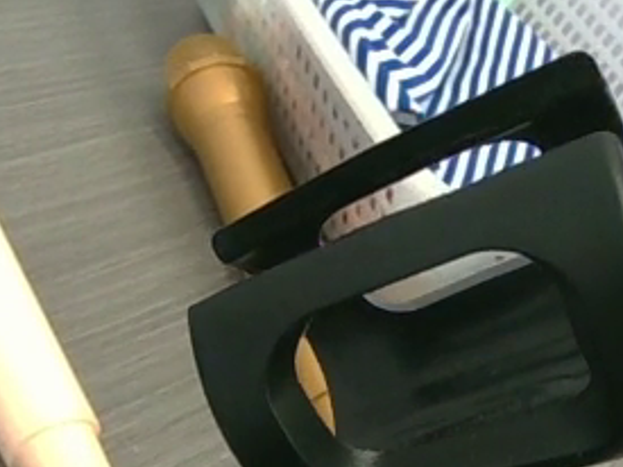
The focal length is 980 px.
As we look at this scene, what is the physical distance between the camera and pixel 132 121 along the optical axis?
1.636 ft

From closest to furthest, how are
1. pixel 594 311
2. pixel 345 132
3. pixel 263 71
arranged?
1. pixel 594 311
2. pixel 345 132
3. pixel 263 71

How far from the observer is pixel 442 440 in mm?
94

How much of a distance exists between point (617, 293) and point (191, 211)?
0.390m

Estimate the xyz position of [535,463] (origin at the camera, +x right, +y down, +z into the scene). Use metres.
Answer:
(0.021, 0.021, 0.088)

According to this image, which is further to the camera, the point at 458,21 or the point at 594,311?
the point at 458,21

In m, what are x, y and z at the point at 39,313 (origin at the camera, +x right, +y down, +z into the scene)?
(-0.092, 0.029, 0.350)

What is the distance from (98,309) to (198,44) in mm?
153

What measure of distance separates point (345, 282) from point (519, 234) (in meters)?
0.016

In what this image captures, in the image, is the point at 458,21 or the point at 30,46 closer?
the point at 30,46

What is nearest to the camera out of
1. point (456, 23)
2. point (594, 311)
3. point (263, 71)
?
point (594, 311)

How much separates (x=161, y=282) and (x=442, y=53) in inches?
8.38

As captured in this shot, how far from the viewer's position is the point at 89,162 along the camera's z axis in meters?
0.464

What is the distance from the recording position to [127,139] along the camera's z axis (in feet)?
1.590

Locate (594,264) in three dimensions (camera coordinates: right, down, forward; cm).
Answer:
(2.3, 0.2, 7.8)

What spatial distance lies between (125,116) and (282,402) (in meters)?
0.420

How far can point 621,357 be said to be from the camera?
80 mm

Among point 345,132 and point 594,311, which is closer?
point 594,311

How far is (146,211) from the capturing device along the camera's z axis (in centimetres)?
45.0

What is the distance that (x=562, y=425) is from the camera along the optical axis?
8.6 cm

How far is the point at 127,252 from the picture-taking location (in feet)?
1.396

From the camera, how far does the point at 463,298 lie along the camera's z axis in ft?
0.323

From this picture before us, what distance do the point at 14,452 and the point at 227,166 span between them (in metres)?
0.175
